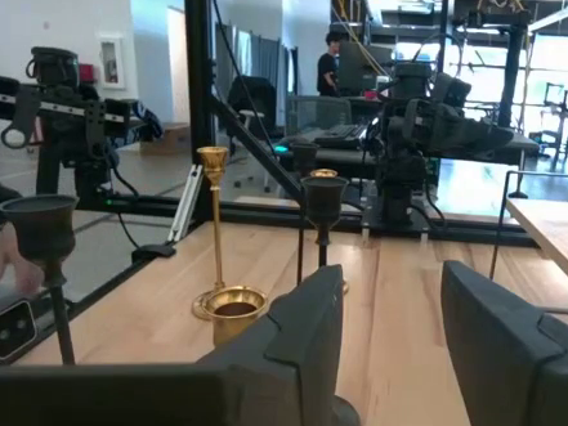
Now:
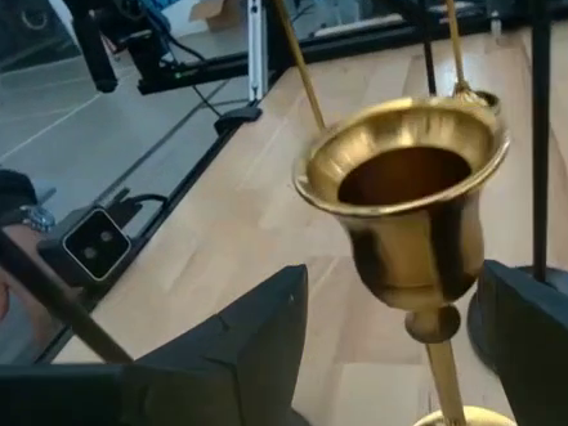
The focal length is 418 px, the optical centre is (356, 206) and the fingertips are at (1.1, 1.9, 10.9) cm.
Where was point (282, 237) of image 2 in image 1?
[169, 350]
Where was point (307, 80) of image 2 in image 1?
[218, 236]
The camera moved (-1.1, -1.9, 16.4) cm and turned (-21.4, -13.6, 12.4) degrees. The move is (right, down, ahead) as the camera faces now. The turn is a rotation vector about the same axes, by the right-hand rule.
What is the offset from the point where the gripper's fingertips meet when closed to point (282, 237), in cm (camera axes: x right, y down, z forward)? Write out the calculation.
Match in image 1: (169, 350)
Lens distortion: small, but there's too little parallax to triangulate reliably
Depth ~ 31.7 cm
Right of the camera = (x - centre x) * depth / focal length = (282 - 356) * 31.7 / 418 = -5.6 cm
Down from the camera = (y - centre y) * depth / focal length = (237 - 206) * 31.7 / 418 = 2.4 cm
Offset = (right, down, depth) - fingertips = (-5.6, 2.4, 31.7) - (1.1, 1.9, 10.9) = (-6.7, 0.5, 20.8) cm
Would closing now pinch that exact spot? no
